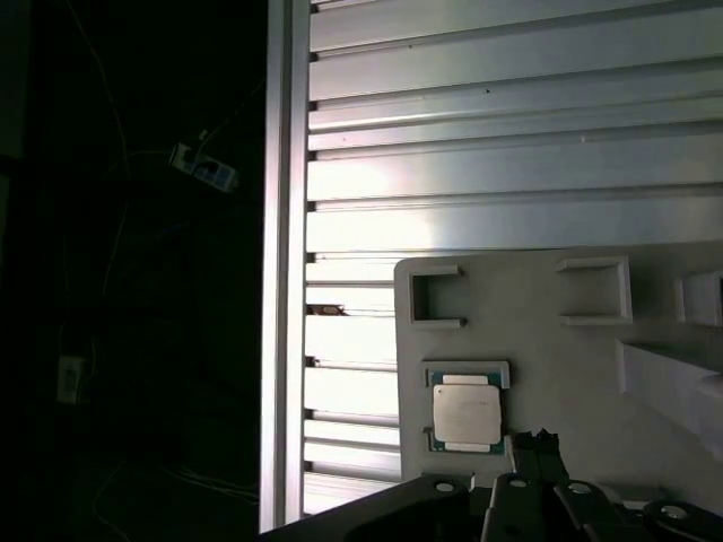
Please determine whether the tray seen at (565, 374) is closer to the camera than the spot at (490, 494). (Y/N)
N
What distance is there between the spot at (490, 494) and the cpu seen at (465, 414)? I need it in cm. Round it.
around 18 centimetres
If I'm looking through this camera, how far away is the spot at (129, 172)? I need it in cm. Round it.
around 144 centimetres
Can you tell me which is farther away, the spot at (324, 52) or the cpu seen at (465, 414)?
the spot at (324, 52)
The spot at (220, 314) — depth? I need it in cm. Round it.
around 131 centimetres
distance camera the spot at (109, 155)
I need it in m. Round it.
around 1.48 metres
